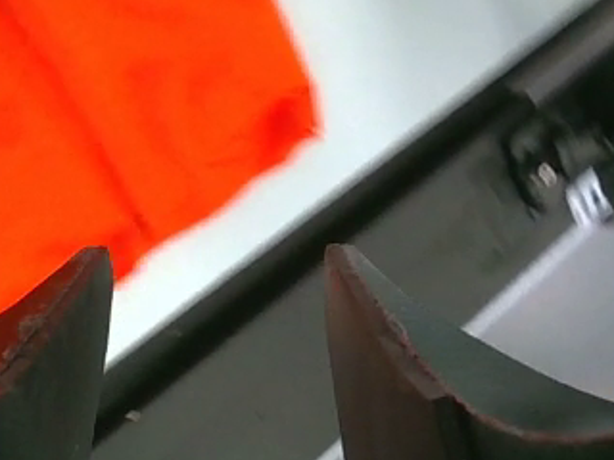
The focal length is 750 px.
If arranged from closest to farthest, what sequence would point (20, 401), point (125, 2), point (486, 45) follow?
point (20, 401) < point (125, 2) < point (486, 45)

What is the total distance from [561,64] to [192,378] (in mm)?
310

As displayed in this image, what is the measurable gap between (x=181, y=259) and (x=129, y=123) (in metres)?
0.083

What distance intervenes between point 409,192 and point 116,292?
18.9 cm

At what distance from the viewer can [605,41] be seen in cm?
51.4

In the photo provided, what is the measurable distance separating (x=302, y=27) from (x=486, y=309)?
24.9 centimetres

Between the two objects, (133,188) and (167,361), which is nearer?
(133,188)

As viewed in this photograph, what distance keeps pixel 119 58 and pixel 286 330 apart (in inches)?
7.56

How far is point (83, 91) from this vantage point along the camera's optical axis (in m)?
0.322

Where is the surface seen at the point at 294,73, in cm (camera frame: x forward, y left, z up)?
(37.7, 0.7, 7.9)

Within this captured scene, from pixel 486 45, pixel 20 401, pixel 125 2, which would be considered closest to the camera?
pixel 20 401

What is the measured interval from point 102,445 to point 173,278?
0.097m

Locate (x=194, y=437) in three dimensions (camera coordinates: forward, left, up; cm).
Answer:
(42.9, 6.4, -11.8)

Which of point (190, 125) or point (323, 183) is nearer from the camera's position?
point (190, 125)

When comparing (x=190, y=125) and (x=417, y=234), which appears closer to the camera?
(x=190, y=125)

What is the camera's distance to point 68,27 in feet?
1.007

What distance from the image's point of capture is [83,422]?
122 mm

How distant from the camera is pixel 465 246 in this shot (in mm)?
501

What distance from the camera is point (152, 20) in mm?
328

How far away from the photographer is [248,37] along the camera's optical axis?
1.171 feet

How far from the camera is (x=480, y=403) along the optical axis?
0.257 feet

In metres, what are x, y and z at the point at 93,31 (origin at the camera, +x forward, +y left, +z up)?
(0.314, 0.093, 0.086)

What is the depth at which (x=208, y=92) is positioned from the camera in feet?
1.165
